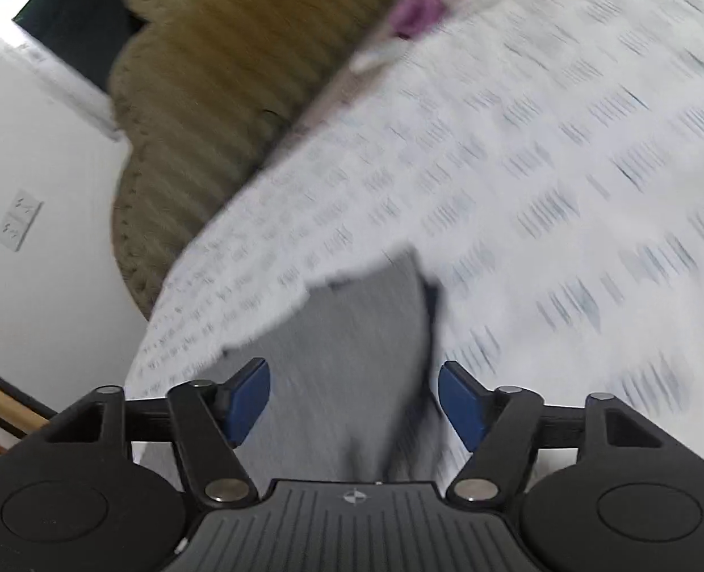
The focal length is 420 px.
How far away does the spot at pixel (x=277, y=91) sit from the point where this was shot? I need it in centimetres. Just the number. 118.5
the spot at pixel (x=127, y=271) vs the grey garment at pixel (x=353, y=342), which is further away spot at pixel (x=127, y=271)
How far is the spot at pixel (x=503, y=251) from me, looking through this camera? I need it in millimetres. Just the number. 274
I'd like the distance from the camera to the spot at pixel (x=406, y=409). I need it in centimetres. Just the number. 26.2
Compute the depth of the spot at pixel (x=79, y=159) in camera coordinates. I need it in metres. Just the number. 1.030
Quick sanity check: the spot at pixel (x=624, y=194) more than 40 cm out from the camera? No.
